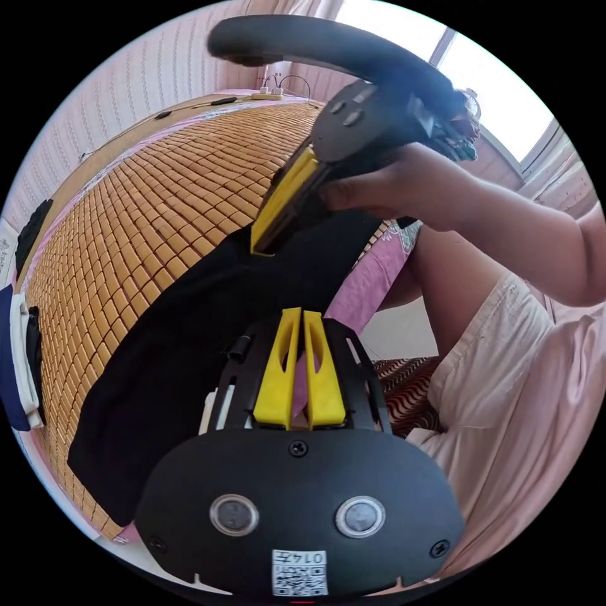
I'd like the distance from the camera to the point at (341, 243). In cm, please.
38.0 centimeters or so.

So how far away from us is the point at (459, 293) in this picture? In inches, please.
It's 12.1 inches away.

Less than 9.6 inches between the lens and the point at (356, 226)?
No.

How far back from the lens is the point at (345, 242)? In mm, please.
Close to 384 millimeters.

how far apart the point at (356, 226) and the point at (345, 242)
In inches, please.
It comes to 2.9 inches.

